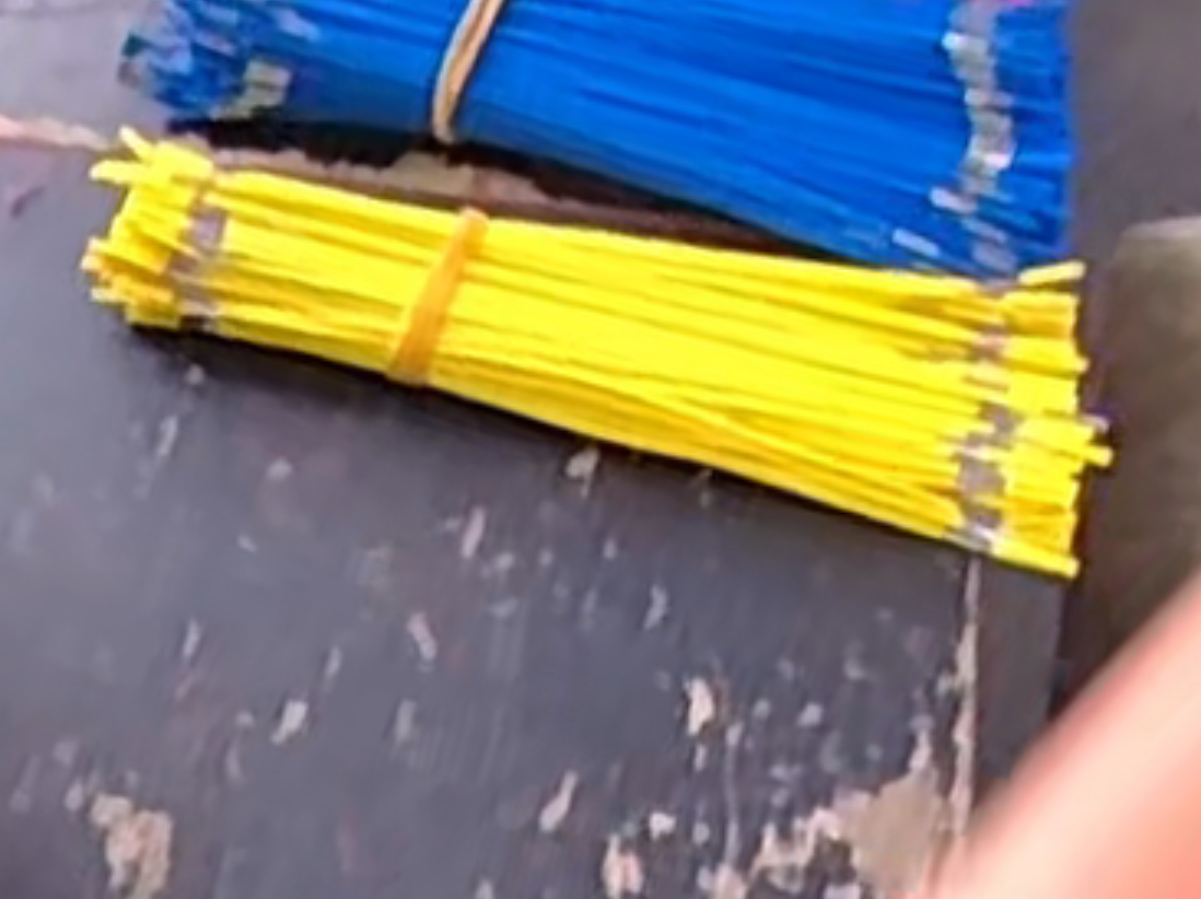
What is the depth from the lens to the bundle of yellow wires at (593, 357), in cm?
56.3
